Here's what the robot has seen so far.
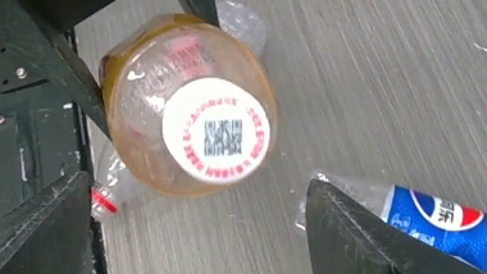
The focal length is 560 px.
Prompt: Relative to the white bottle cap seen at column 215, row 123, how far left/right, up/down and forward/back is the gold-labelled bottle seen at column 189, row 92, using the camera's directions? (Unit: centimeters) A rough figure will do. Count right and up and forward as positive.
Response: (-1, 1, 0)

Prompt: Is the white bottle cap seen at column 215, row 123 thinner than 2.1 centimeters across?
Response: no

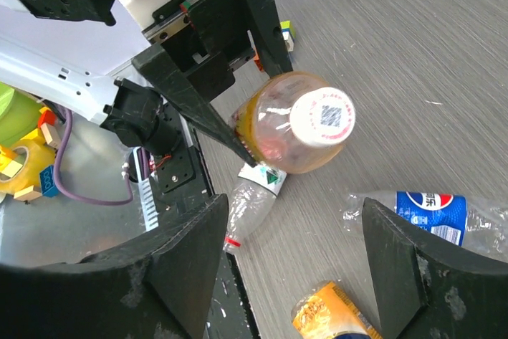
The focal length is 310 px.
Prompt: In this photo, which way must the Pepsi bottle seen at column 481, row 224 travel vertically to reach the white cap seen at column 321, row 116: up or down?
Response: up

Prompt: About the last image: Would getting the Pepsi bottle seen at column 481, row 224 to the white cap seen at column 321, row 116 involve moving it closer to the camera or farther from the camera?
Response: closer

